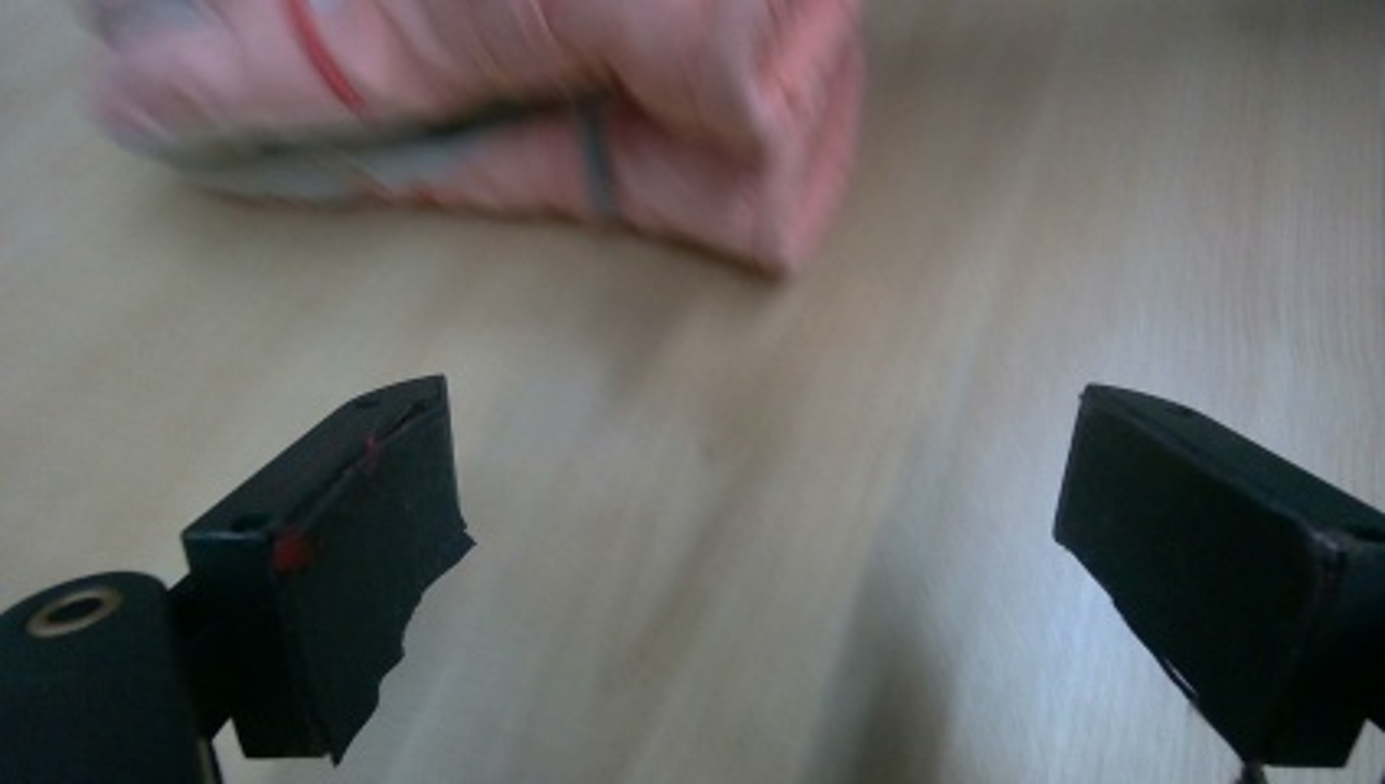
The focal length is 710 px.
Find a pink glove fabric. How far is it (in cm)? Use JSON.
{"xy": [654, 115], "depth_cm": 15.9}
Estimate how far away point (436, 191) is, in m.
0.191
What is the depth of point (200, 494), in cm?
16.0
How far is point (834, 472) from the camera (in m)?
0.150
